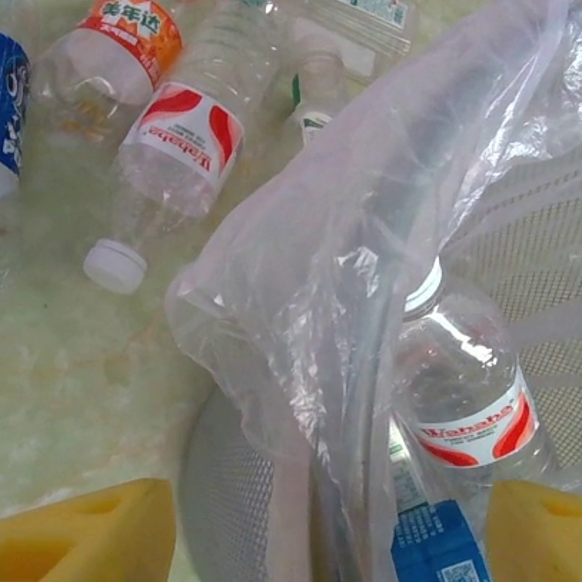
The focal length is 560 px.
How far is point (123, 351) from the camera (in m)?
0.338
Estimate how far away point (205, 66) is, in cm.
34.5
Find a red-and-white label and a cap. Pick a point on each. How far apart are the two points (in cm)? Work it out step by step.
Red-and-white label: pixel (481, 439), depth ≈ 24.0 cm
Cap: pixel (115, 265), depth ≈ 30.6 cm
Offset across the image ≈ 19.8 cm
Depth offset = 30.6 − 24.0 = 6.6 cm
Total distance = √(offset across the image² + depth offset²) = √(19.8² + 6.6²) = 20.9 cm
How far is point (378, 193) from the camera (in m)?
0.083
